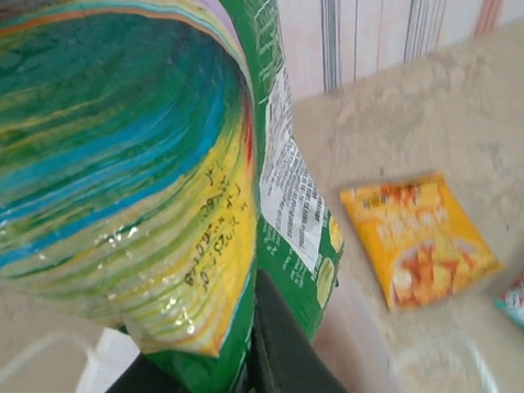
### After rotating the photo 90 degrees counterclockwise, is the green packet at x=85, y=144 higher or lower than the yellow chip packet at x=427, y=252?
lower

### If someone behind the camera can't find the green packet at x=85, y=144, should I say check to the right or left of the yellow chip packet at x=427, y=252?
left

### Suppose a radar at the camera lens pinged once. Would the echo off the yellow chip packet at x=427, y=252 arrive before the echo off the green packet at x=85, y=144?
no

